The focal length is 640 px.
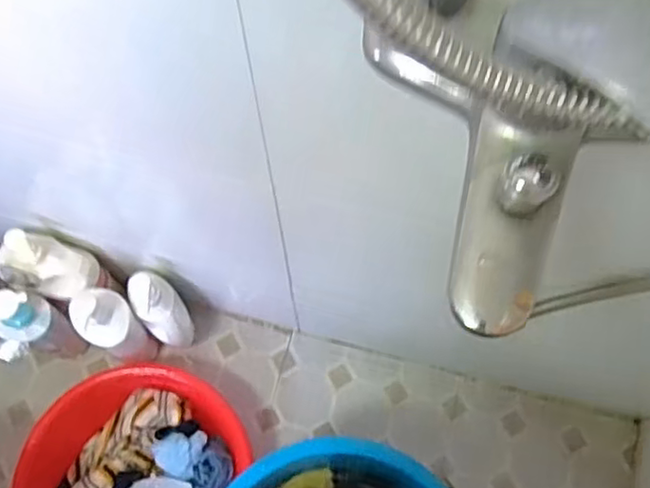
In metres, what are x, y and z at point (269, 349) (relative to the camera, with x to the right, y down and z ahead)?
(-0.096, 0.181, 1.092)

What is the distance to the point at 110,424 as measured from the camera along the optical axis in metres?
1.005

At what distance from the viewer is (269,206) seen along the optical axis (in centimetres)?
106.3

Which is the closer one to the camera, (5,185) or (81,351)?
(5,185)

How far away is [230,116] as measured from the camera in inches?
39.38

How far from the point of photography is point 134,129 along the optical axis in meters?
0.954

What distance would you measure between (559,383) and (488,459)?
17.0 cm

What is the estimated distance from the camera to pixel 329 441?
2.548ft

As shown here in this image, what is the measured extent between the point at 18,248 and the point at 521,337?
0.786m

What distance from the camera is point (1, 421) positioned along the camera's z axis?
1.049 m

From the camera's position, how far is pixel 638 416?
1032 mm

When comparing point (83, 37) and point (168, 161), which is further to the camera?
point (168, 161)

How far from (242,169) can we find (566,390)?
64.0 centimetres

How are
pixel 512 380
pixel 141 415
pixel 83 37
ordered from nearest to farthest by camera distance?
pixel 83 37 < pixel 141 415 < pixel 512 380

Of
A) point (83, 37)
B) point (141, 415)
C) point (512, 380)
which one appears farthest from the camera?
point (512, 380)

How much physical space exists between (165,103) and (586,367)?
2.577 feet

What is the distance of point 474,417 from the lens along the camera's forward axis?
106.2cm

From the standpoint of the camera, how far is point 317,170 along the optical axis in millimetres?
1064

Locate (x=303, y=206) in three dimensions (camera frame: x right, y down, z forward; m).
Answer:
(-0.037, -0.063, 1.074)

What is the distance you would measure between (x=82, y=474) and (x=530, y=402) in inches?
28.42

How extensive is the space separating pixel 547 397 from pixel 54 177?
2.765 ft

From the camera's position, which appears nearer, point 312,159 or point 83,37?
point 83,37

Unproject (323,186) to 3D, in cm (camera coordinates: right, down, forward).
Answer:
(-0.3, -9.7, 107.4)
